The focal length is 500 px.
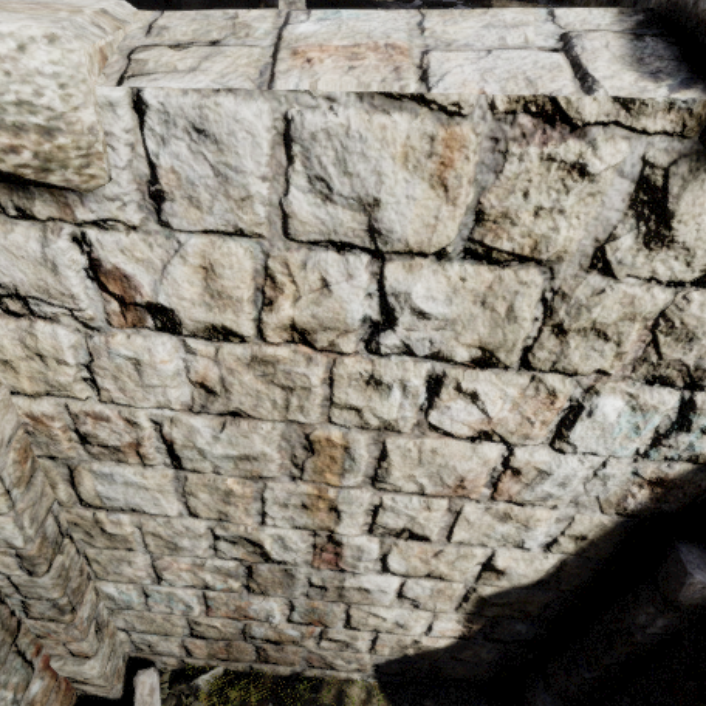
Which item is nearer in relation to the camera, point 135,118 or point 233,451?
point 135,118

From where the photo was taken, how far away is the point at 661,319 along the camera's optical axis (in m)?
2.05

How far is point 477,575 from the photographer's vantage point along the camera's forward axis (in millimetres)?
3291

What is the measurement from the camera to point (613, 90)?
161 cm

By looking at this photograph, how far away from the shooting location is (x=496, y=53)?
5.68ft

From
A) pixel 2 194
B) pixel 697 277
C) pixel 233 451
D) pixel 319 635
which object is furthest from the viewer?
pixel 319 635

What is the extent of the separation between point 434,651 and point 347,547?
71.1 inches

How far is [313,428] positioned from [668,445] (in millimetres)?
1746

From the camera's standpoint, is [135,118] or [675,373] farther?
[675,373]

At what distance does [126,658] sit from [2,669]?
1.65 metres

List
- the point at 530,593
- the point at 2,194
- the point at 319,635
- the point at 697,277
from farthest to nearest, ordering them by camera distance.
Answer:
the point at 319,635 > the point at 530,593 > the point at 697,277 > the point at 2,194

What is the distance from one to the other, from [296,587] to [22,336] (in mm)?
2475

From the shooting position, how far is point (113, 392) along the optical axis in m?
2.33

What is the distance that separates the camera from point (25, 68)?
4.85 ft

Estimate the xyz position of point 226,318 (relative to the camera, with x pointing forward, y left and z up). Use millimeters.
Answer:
(2072, 532, 134)

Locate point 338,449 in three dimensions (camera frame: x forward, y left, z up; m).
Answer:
(2.55, 0.08, -0.52)

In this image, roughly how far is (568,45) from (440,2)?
4.76 metres

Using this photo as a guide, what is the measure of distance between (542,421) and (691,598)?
1423 mm

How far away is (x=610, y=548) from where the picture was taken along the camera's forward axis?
120 inches

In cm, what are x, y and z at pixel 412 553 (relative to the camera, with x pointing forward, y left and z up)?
(315, -39, -133)

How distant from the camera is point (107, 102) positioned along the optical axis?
160 cm

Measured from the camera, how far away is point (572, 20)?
1.90 meters

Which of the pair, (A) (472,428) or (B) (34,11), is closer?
(B) (34,11)
